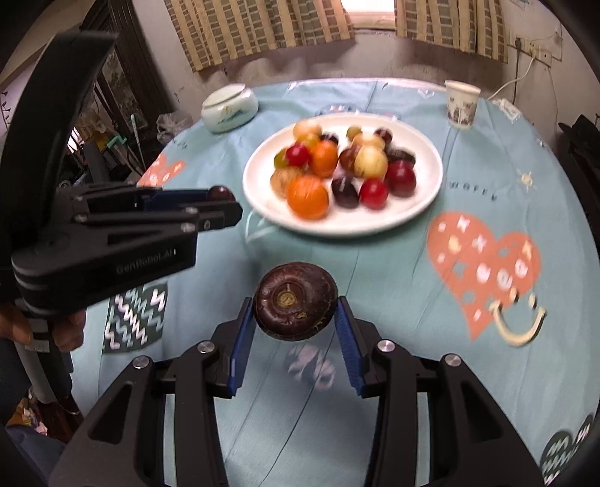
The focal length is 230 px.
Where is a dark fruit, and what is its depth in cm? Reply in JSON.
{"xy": [296, 295], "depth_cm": 10.9}
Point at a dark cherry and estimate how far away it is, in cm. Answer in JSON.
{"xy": [217, 193], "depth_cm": 15.6}
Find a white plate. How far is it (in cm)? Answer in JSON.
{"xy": [428, 183], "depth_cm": 22.7}
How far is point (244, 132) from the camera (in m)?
0.433
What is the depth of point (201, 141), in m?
0.466
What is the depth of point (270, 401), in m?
0.163
